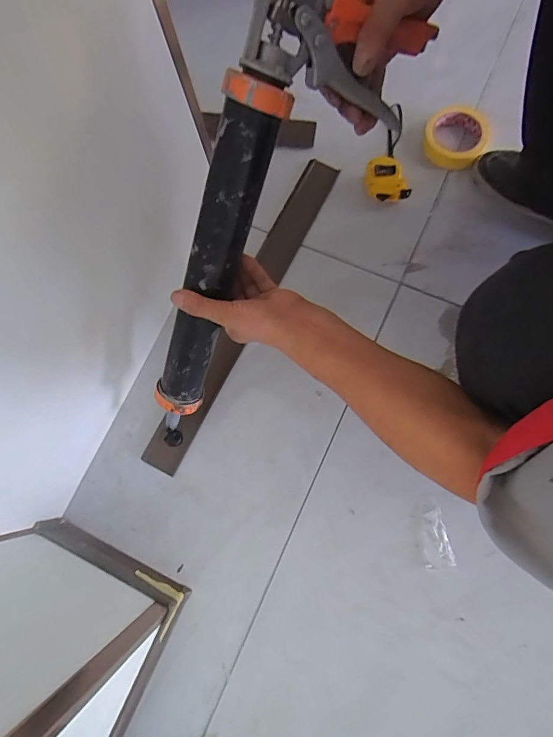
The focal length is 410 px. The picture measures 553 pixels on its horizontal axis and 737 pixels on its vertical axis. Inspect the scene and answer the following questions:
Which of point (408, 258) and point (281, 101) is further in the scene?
point (408, 258)

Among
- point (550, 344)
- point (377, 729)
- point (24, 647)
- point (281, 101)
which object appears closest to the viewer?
point (550, 344)

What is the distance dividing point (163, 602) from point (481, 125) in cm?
88.6

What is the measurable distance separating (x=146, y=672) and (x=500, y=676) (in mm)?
461

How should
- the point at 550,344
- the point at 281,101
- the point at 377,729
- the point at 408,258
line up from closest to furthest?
the point at 550,344 → the point at 281,101 → the point at 377,729 → the point at 408,258

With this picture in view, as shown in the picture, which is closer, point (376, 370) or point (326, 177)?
point (376, 370)

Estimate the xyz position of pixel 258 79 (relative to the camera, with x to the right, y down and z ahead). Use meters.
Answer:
(-0.014, -0.232, 0.329)

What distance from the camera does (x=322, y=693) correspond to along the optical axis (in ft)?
1.773

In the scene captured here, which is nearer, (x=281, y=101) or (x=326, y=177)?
(x=281, y=101)

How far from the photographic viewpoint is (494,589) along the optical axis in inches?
21.62

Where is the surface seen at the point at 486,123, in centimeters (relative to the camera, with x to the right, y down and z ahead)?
(35.4, -41.4, 69.2)

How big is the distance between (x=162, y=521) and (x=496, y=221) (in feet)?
2.383

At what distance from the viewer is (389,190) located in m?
0.669

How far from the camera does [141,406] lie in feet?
2.114

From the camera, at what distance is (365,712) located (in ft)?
1.755

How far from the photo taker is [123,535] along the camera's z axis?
604 millimetres

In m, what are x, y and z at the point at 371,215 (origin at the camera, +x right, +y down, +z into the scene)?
(0.159, -0.258, 0.690)

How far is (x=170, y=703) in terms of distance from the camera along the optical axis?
550 mm

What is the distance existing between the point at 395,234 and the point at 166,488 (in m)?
0.546

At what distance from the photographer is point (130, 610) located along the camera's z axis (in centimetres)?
49.8

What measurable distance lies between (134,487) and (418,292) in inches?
21.01

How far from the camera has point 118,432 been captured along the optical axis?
62.6 cm

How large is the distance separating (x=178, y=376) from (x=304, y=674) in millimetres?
431
